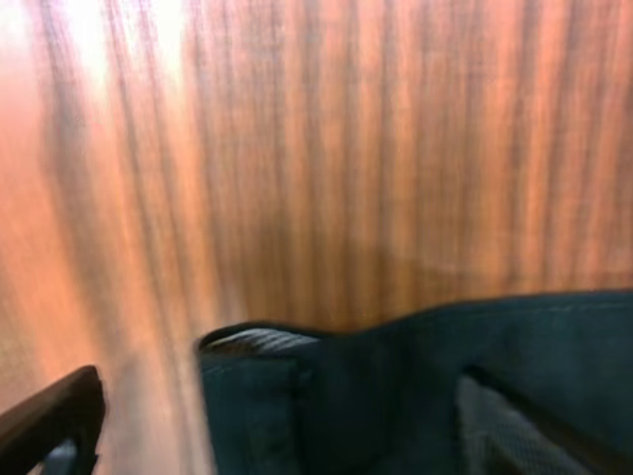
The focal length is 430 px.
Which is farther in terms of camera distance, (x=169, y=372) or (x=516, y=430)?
(x=169, y=372)

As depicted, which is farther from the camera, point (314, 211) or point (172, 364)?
point (172, 364)

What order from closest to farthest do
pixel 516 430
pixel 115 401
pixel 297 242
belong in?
pixel 516 430
pixel 297 242
pixel 115 401

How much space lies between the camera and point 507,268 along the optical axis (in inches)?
3.63

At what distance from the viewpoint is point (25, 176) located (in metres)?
0.103

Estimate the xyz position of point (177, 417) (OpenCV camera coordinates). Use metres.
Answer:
(-0.040, 0.052, 0.121)

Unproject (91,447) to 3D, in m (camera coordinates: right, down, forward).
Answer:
(-0.047, 0.044, 0.086)

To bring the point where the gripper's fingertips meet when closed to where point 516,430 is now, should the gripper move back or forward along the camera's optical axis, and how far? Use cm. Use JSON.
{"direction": "back", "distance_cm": 1.9}

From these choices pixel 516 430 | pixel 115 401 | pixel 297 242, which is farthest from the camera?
pixel 115 401

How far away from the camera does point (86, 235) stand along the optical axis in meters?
0.106

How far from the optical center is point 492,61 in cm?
8.0

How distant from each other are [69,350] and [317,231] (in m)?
0.083

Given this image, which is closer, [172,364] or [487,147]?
[487,147]

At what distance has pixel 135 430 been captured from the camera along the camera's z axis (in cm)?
12.5

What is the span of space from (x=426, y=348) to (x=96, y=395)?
74 mm

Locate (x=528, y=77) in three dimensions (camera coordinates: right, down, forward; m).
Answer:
(0.038, -0.029, 0.080)

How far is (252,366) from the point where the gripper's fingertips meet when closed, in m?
0.014

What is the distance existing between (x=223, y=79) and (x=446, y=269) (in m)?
0.062

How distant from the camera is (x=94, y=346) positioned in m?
0.117

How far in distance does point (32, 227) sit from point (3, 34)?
0.153 feet

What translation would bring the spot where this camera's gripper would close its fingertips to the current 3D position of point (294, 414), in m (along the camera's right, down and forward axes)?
(0.002, 0.012, 0.014)

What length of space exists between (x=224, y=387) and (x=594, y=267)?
0.290 ft

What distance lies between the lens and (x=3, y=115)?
9.9 centimetres

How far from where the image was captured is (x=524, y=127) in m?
0.083

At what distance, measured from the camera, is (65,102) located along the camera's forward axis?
0.095 meters

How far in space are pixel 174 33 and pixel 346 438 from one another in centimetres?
10.3

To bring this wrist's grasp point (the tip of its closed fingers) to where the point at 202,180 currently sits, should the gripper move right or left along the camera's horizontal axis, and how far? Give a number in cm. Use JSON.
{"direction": "left", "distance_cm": 1.8}
